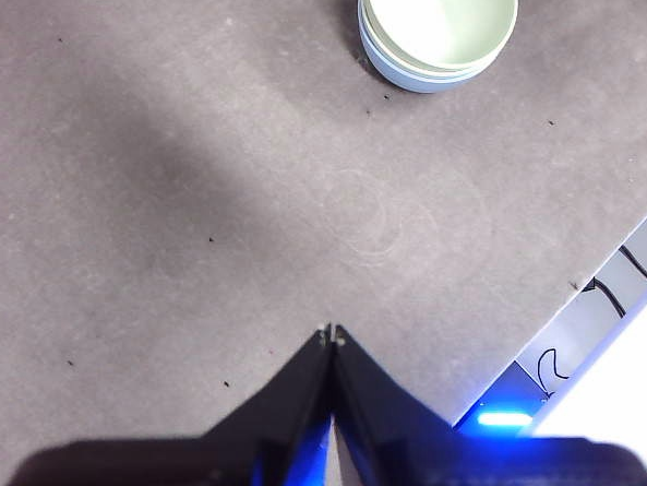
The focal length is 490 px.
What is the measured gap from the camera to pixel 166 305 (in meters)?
0.419

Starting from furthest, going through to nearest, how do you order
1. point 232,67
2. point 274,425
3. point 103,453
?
point 232,67, point 274,425, point 103,453

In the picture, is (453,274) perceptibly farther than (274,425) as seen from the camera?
Yes

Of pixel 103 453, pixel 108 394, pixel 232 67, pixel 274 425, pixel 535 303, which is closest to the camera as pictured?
pixel 103 453

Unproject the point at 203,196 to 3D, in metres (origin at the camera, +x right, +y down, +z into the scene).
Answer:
(-0.107, -0.042, 0.445)

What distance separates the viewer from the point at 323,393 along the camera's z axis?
111 millimetres

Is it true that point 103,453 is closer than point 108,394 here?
Yes

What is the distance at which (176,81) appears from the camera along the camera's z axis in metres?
0.471

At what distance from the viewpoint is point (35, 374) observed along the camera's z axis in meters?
0.400

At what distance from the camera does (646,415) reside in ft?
1.415

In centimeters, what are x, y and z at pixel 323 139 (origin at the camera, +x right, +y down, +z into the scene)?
(0.0, -9.8, 46.8)

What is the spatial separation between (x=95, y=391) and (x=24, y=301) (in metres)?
0.096

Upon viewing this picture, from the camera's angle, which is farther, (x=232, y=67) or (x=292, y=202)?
(x=232, y=67)

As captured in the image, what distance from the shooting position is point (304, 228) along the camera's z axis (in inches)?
17.53

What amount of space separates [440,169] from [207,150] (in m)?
0.218

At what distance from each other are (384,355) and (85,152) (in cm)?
31.9

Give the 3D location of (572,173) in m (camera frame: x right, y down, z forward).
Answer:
(0.243, -0.068, 0.482)

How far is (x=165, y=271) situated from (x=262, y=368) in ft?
0.384

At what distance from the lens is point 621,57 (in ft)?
1.705

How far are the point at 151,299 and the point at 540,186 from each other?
0.372 metres

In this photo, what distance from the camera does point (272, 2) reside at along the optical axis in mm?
500

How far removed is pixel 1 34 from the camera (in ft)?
1.537

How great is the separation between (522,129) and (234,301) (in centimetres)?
32.4
